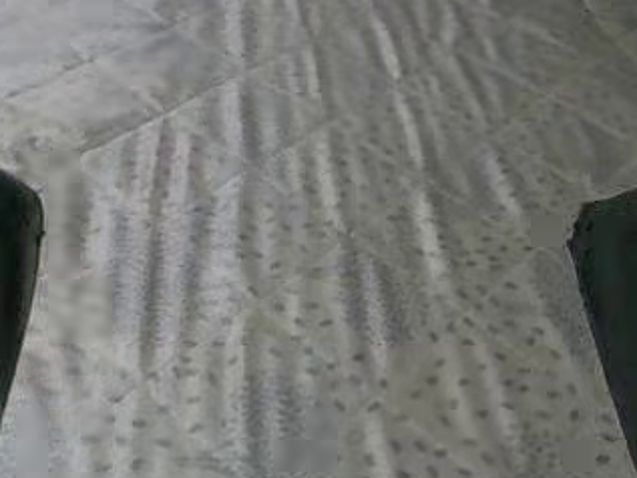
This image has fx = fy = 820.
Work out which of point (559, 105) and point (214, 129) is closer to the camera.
Point (214, 129).
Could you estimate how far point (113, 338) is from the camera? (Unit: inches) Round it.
20 inches.
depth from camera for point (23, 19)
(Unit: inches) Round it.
29 inches.
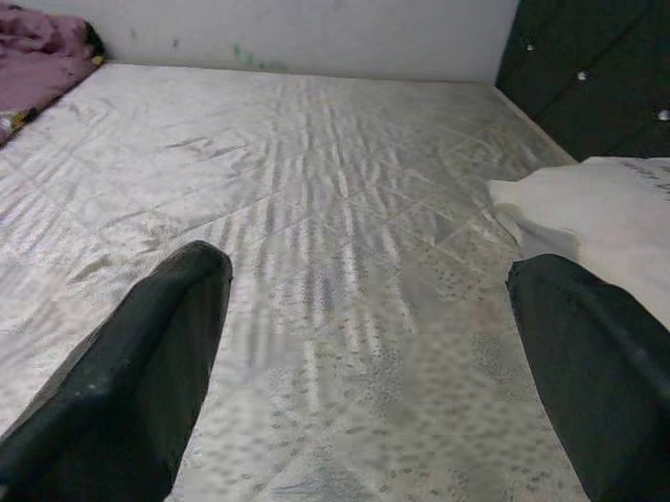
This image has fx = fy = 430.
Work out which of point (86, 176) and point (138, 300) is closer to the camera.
Point (138, 300).
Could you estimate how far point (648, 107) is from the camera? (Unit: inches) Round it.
32 inches.
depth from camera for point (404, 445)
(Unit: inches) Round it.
18 inches.
